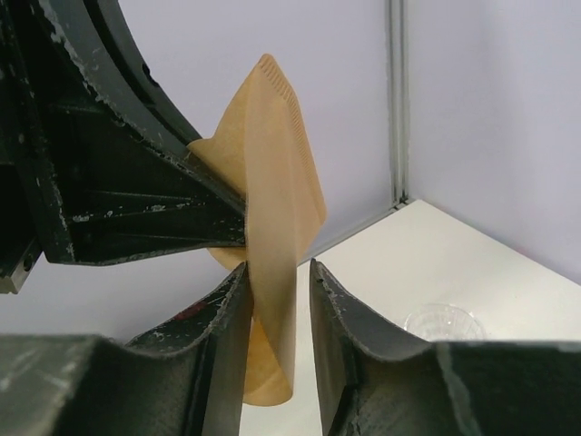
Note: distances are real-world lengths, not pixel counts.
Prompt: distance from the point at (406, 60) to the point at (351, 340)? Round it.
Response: about 76 cm

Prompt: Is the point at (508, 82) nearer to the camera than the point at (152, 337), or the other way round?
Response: the point at (152, 337)

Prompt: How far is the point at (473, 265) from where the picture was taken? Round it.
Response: about 67 cm

